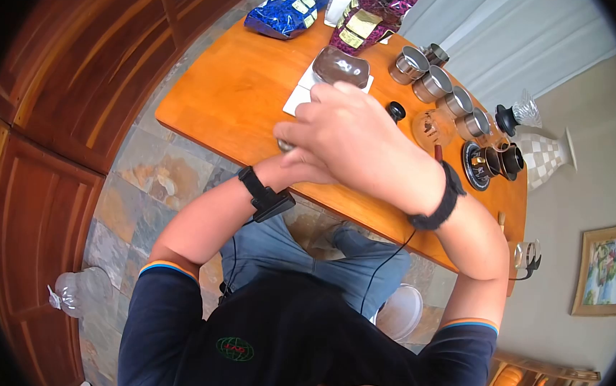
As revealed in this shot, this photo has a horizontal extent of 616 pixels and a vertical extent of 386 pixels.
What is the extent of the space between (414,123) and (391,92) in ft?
0.34

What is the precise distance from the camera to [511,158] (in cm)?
51.8

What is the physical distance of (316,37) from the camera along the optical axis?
1.465 ft

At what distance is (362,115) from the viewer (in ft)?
0.57

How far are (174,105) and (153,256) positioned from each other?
0.28 meters

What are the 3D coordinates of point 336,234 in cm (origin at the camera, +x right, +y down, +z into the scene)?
(13.9, 19.7, 105.1)

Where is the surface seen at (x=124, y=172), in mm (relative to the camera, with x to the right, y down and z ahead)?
(-1046, -120, 934)

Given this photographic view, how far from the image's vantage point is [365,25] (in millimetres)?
350

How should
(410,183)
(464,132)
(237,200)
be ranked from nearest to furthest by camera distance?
(410,183) → (237,200) → (464,132)

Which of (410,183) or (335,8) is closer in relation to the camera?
(410,183)

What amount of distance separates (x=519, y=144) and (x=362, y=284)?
1.43m

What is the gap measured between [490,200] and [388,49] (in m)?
0.54

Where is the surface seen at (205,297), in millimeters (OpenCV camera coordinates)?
(-527, 530, 955)

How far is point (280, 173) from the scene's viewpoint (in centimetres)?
29.6

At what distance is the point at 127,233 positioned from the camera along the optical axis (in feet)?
2.94

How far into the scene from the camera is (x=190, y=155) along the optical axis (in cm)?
103.6

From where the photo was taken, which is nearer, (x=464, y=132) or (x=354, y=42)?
(x=354, y=42)

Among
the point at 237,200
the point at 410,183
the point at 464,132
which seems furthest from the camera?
the point at 464,132

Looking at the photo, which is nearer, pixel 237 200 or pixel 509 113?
pixel 237 200

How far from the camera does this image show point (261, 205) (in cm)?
30.7

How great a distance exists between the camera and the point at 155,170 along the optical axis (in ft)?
3.23

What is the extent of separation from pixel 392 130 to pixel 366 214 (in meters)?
0.24

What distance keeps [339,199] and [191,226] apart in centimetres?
25.2
